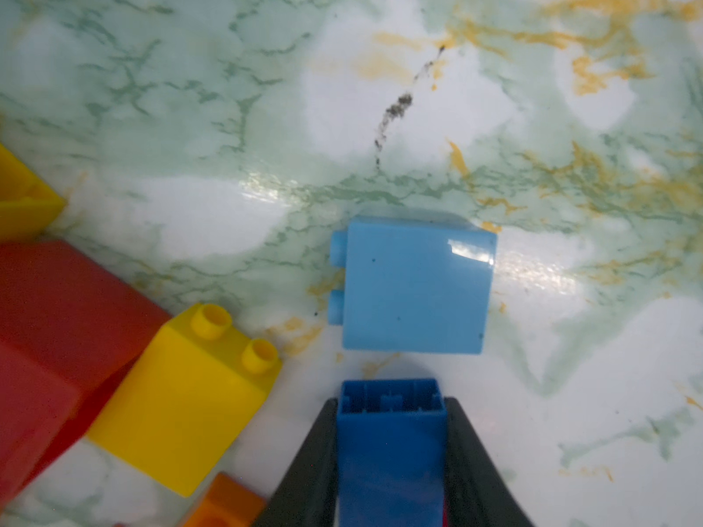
### Is the surface at 405,299 nearer the camera than the surface at 598,397 is? Return a boolean.
True

### Give the depth of the surface at 317,95 relative to the camera.
~81mm

### depth of the blue brick at 391,441
~83mm

